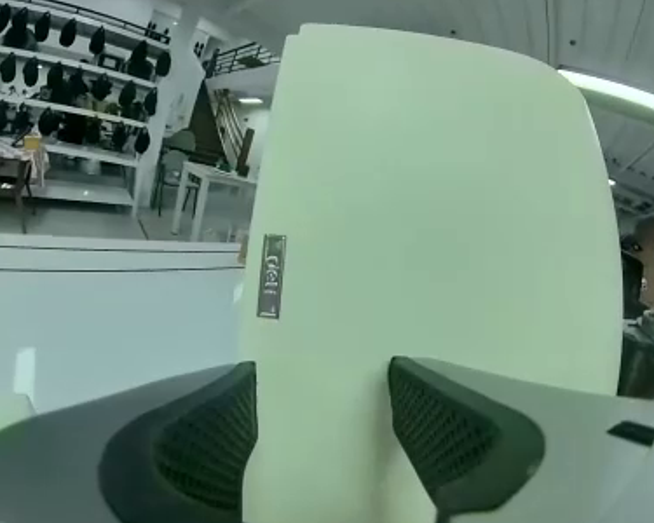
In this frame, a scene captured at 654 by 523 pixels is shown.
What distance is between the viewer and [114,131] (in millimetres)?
1997

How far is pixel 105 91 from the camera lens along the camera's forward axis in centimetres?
173.9

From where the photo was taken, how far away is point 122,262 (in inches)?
14.58

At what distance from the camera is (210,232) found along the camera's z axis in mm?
2920

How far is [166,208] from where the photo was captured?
312.6 centimetres

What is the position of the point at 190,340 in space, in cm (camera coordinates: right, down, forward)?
(-16.5, 9.9, 29.6)

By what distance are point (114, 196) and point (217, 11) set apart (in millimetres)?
2635

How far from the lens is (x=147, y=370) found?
231mm

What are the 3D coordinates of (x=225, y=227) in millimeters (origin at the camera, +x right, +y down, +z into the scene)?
(-1327, -434, 3286)

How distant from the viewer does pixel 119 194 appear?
8.151ft

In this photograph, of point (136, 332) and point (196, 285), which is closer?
point (136, 332)

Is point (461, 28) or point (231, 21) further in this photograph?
point (231, 21)

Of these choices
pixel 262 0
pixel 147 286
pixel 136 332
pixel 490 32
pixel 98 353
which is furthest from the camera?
pixel 262 0

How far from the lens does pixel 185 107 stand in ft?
13.731

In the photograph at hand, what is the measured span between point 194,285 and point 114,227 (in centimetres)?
252.9

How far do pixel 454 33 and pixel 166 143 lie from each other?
147.63 inches

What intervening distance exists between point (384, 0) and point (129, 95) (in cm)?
265.9

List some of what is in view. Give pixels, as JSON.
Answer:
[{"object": "box", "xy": [431, 251]}]
